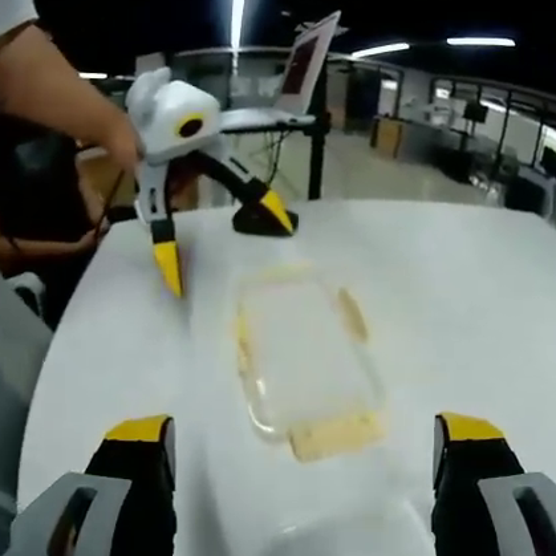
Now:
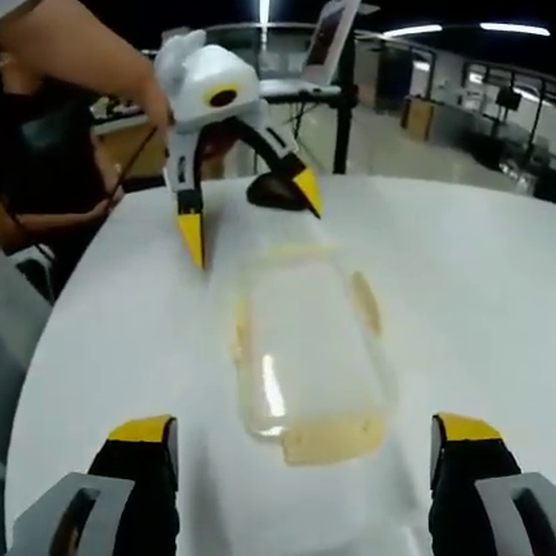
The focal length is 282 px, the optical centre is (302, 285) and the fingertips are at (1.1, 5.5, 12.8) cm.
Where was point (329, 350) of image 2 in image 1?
[322, 359]
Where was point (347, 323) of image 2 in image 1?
[336, 334]
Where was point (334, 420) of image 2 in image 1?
[334, 417]
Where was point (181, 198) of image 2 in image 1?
[154, 228]
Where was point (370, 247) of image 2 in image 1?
[351, 266]
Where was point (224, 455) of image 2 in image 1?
[227, 455]
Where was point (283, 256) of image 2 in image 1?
[271, 278]
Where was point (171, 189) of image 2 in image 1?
[144, 220]
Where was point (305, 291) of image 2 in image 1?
[295, 308]
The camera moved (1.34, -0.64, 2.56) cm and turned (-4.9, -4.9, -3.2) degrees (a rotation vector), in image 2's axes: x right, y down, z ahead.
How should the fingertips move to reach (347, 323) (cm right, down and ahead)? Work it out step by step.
Match in image 1: (336, 334)
Lens distortion: too large to triangulate
Depth by eye ≈ 23.2 cm
Right of the camera = (x − centre x) × depth / focal length = (347 − 302) × 23.2 / 282 = 3.7 cm
Down from the camera = (y − centre y) × depth / focal length = (323 − 285) × 23.2 / 282 = 3.1 cm
From the fingertips = (right, down, depth) − fingertips = (3.7, 3.1, 23.2) − (1.1, 5.5, 12.8) = (2.6, -2.4, 10.4) cm
Would the fingertips close on that exact spot? no
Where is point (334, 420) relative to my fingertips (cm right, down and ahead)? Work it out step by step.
Match in image 1: (334, 417)
Lens distortion: large, but it mostly cancels out here
With the camera's turn undone = (334, 417) rotated by (4.9, 4.9, 3.2) degrees = (351, 392)
Shift in y = 392 − 420 = -28 px
Pixels from centre = 392 − 285 = 107 px
Depth = (focal length × move down − pixels from centre × move ahead) / shift = (282 × (-0.64) − 107 × 2.56) / (-28) = (-180.48 − 273.92) / (-28) = -454.4 / (-28) = 16.2 cm
Right of the camera ≈ 2.0 cm
Down from the camera ≈ 8.5 cm
From the fingertips = (right, down, depth) − fingertips = (2.0, 8.5, 16.2) − (1.1, 5.5, 12.8) = (0.9, 3.0, 3.4) cm
Would the fingertips close on that exact spot? no
